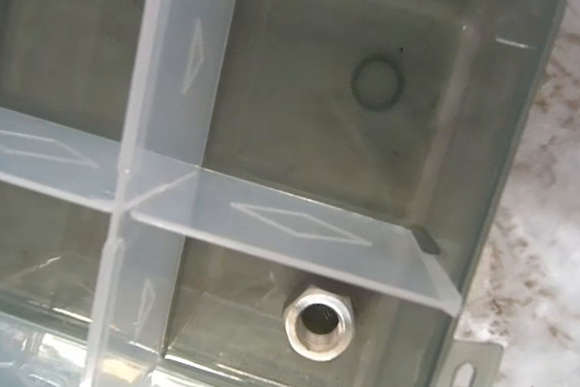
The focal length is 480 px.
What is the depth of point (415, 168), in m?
0.148
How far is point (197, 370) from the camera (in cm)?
16.7
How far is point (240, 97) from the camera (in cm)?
15.0
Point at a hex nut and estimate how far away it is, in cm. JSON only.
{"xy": [321, 322], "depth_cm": 15.6}
